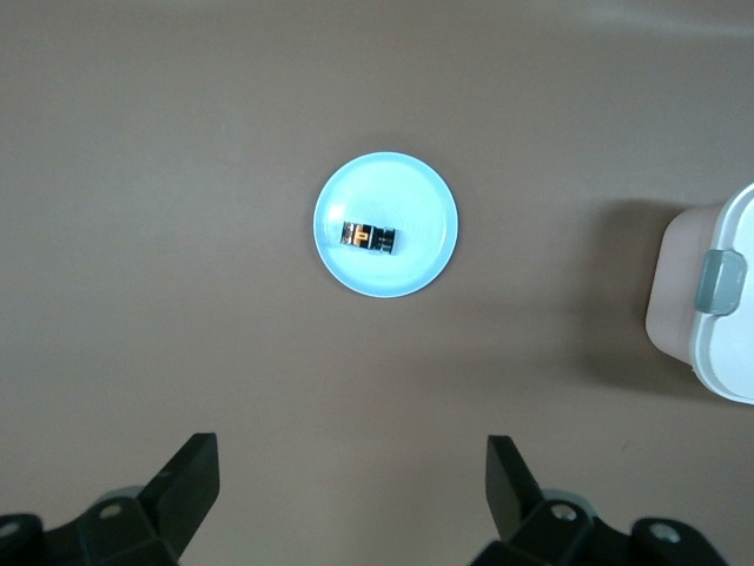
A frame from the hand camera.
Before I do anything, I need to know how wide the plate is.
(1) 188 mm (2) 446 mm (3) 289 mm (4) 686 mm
1

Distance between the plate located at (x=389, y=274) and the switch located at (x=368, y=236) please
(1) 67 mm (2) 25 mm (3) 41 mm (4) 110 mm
1

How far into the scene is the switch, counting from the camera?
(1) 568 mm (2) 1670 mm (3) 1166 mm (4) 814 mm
1

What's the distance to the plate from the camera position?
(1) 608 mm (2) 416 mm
1

